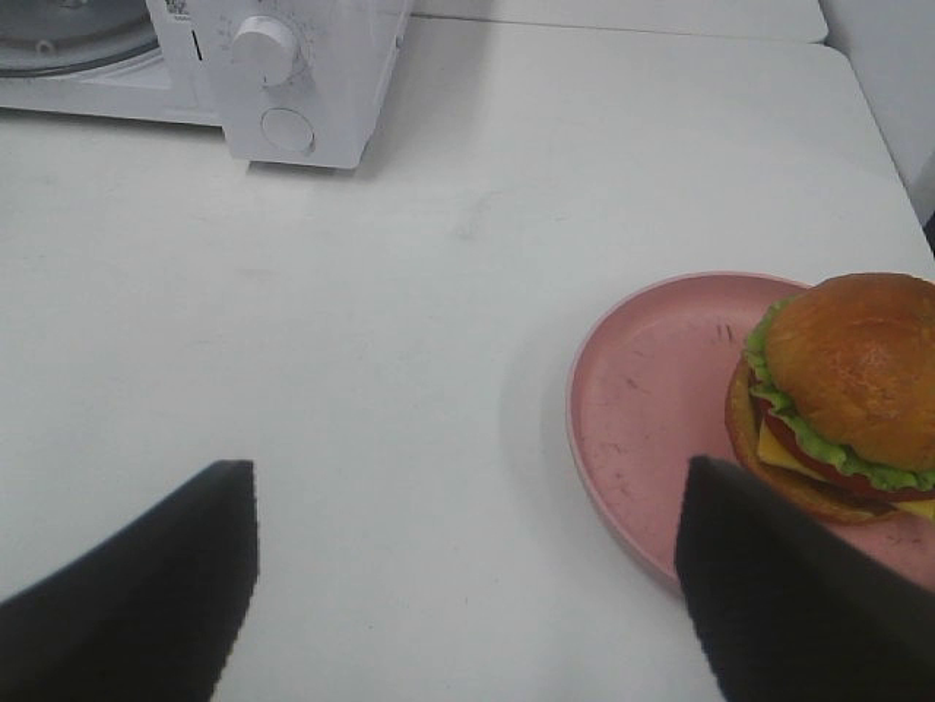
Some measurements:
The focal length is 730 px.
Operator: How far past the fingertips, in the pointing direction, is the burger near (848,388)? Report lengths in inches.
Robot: 6.6 in
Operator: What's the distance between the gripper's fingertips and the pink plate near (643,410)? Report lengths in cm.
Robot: 30.2 cm
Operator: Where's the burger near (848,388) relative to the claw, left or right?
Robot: Right
